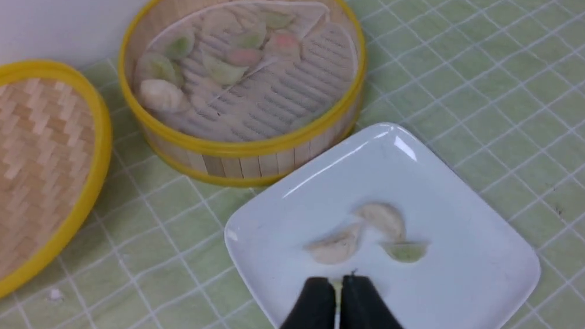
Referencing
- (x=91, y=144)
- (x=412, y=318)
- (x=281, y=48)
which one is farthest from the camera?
(x=281, y=48)

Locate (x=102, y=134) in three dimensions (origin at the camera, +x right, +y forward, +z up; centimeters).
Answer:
(-17.1, 48.8, 2.6)

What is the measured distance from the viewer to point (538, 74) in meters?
0.624

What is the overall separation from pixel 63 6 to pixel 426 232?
448 mm

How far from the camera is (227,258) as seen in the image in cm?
51.2

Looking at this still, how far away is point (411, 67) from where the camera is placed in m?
0.636

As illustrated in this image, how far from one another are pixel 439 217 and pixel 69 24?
0.451 m

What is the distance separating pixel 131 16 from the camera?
64.1 centimetres

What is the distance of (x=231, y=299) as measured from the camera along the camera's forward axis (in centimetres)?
49.0

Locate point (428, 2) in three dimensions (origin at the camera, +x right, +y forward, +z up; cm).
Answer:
(18.0, 69.6, 21.5)

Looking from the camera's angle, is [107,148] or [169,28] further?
[169,28]

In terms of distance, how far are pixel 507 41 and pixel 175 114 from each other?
41.5 centimetres

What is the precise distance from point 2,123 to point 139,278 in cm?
22.8

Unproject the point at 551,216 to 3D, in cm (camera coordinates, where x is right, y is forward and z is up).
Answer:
(26.5, 52.3, -5.3)

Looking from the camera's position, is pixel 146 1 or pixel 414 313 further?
pixel 146 1

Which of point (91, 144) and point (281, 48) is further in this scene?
point (281, 48)

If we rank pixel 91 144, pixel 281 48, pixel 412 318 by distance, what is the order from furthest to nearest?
pixel 281 48 > pixel 91 144 > pixel 412 318

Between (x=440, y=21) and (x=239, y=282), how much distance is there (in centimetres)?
42.1

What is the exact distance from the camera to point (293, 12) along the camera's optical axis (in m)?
0.638

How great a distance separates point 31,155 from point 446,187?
1.380ft

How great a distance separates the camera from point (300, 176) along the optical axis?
53.9 centimetres

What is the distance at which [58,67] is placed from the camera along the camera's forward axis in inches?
21.82

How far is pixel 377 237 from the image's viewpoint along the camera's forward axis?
0.510 metres
